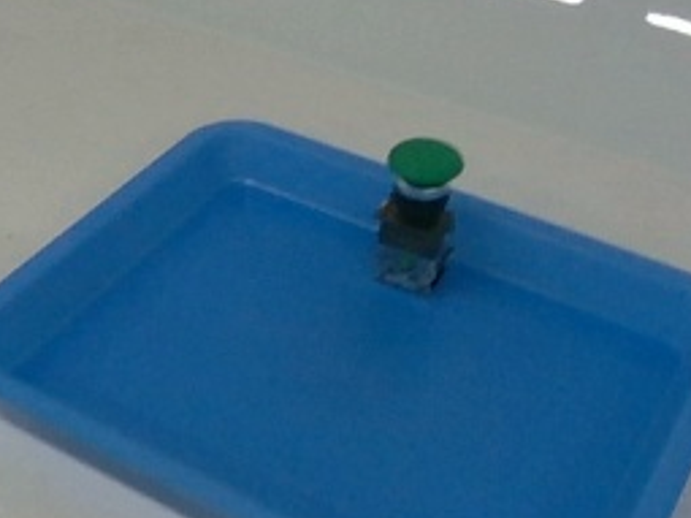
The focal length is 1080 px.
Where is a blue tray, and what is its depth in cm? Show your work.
Position in the image: (502, 424)
Edge pixels: (62, 235), (671, 508)
Apparent size = √((671 − 62)² + (508 − 235)²) = 667 px
True size ≈ 32.2 cm
Depth = focal length × true size ÷ apparent size = 1080 × 32.2 ÷ 667 = 52.1 cm
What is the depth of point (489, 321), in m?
0.56
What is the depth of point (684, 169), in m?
0.67
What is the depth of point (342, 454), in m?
0.49
